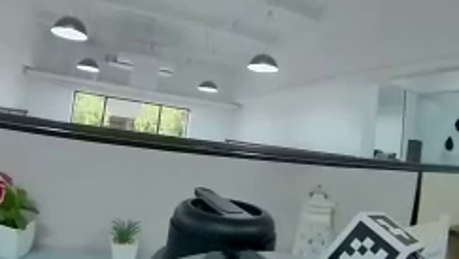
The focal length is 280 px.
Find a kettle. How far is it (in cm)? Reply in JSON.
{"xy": [208, 225], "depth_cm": 22.0}
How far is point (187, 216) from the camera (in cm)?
23.2
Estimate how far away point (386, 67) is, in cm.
378.4
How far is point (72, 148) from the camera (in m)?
0.541
